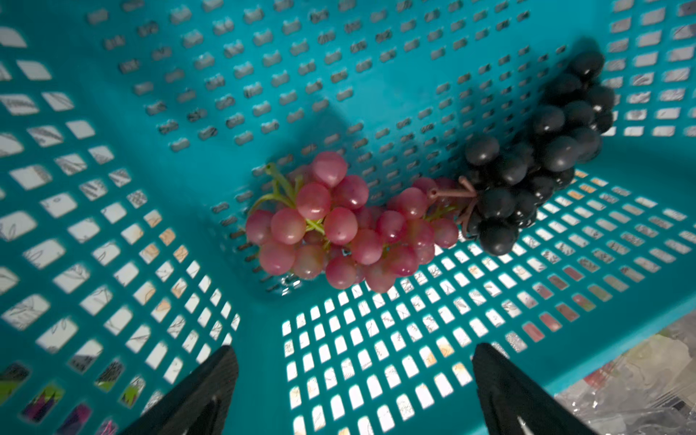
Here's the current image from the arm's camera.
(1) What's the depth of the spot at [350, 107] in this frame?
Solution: 14.5 centimetres
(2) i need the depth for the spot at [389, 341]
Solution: 14.2 centimetres
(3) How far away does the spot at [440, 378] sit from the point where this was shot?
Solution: 12.3 centimetres
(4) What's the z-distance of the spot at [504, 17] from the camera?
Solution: 14.8 centimetres
